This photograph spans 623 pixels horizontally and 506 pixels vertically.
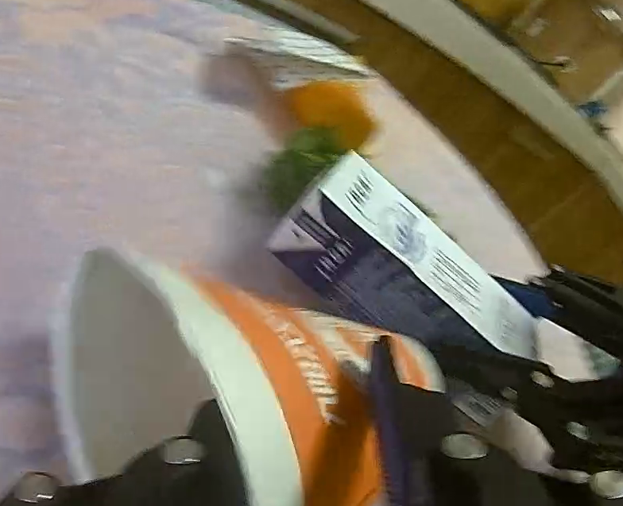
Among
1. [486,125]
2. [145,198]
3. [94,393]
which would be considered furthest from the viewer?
[486,125]

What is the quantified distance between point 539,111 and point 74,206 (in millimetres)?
707

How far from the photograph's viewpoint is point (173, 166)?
8.71 inches

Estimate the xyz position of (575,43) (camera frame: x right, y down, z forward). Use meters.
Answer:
(0.600, -0.474, 0.921)

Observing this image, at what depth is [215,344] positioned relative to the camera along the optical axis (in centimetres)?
9.2

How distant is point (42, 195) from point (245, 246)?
9.3 centimetres

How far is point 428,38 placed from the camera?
1.694ft

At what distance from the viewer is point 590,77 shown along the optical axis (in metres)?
0.968

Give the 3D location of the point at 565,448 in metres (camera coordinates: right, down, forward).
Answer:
(0.092, 0.072, 0.151)

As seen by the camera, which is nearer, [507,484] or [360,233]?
[507,484]

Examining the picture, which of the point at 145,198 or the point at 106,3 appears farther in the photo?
the point at 106,3

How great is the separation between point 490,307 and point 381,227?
6.4 centimetres

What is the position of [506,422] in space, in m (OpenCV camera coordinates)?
(0.112, 0.100, 0.256)

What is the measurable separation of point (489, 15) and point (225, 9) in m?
1.068

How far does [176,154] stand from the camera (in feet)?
0.744

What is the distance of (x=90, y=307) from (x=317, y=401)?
68 millimetres

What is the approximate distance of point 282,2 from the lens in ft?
1.426

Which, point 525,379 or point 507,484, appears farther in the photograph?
point 525,379

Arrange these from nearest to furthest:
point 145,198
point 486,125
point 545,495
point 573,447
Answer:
point 545,495 → point 573,447 → point 145,198 → point 486,125

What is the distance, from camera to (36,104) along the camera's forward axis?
0.606 feet

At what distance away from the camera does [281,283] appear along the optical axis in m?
0.220

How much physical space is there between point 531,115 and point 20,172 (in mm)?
716

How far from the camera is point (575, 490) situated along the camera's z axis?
6.9 centimetres
